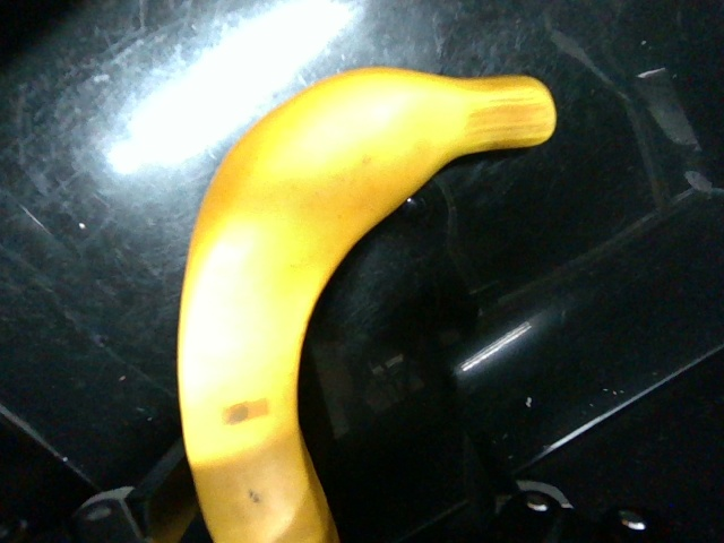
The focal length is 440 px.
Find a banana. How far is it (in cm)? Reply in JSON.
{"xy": [273, 294], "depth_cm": 10.3}
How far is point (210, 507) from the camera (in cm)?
11.7
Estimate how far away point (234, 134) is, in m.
0.126
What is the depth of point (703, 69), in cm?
12.9
